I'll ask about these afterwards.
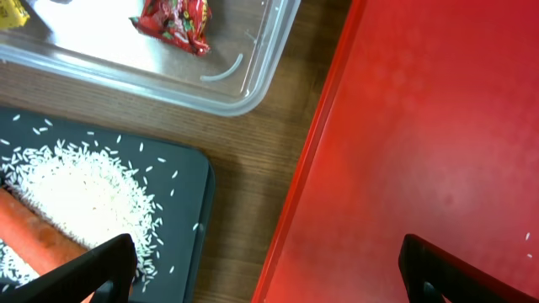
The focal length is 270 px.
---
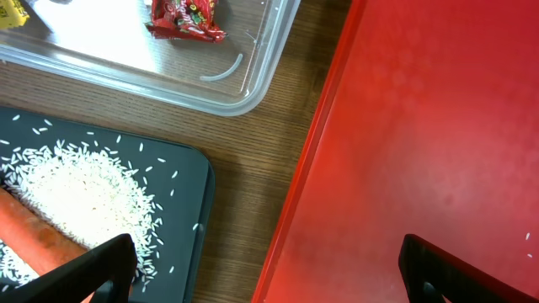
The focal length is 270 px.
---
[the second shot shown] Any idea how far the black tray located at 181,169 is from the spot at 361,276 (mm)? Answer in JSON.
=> {"answer_mm": 193}
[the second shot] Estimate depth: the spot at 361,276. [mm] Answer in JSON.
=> {"answer_mm": 257}
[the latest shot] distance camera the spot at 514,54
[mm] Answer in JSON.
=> {"answer_mm": 234}
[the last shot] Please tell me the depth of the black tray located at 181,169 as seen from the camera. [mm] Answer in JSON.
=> {"answer_mm": 227}
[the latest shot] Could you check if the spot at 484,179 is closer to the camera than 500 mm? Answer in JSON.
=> {"answer": true}
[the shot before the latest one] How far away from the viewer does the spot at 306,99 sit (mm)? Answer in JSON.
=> {"answer_mm": 230}
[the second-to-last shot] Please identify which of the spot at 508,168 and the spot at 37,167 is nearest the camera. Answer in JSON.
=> {"answer": "spot at 37,167"}
